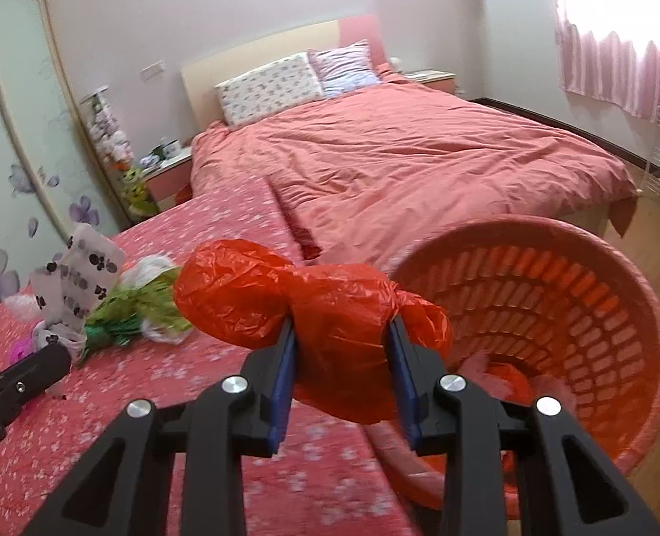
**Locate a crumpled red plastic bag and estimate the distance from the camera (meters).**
(325, 301), 0.110 metres

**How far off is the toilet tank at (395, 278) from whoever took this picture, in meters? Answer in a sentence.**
This photo doesn't show any toilet tank.

